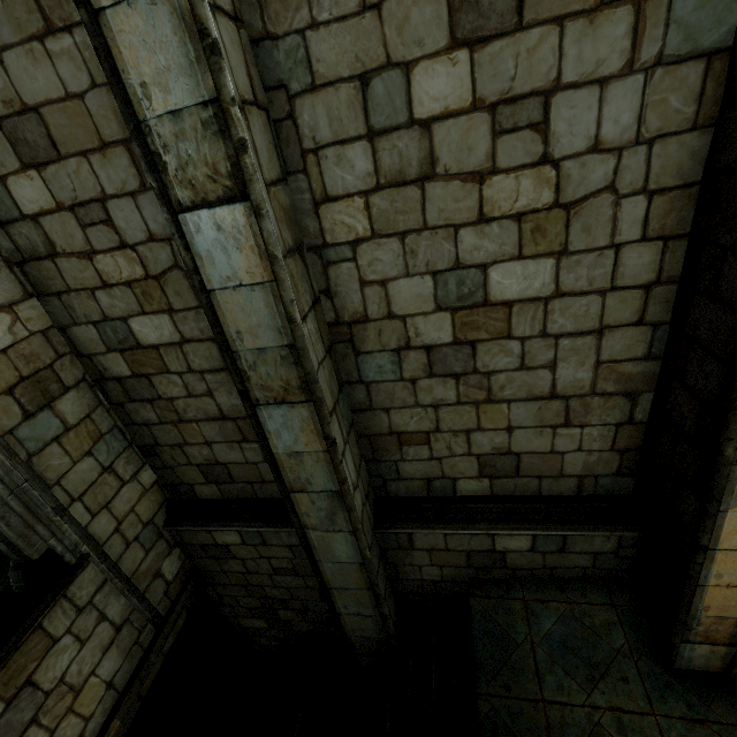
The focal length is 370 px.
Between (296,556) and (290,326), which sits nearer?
(290,326)

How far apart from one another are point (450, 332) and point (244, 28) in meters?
2.77

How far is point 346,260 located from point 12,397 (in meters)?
3.69

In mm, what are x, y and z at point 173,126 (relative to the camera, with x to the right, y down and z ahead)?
(-1242, -1543, 2346)

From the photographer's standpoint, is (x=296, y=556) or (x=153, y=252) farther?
(x=296, y=556)

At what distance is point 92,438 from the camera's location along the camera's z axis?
14.9 ft

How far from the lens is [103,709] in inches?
172

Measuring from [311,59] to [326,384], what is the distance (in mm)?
2509

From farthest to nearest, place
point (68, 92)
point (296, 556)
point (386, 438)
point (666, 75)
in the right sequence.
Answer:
point (296, 556), point (386, 438), point (68, 92), point (666, 75)

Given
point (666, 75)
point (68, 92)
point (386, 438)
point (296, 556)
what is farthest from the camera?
point (296, 556)

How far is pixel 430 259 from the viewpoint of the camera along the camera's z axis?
3.20m

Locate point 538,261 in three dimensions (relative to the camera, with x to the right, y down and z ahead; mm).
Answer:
(1412, -885, 3062)

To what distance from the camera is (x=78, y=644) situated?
4164mm

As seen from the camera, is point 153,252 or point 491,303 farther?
point 153,252

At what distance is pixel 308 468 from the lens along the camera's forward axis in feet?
12.1

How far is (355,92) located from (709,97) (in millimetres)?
2337

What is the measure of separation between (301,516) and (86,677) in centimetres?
315

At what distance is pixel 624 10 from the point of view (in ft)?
7.38

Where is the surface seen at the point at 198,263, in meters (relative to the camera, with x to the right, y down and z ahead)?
(-1.28, -0.79, 2.78)

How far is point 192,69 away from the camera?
85.8 inches

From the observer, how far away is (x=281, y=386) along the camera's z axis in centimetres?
322

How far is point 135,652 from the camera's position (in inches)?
190

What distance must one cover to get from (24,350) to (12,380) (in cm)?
34
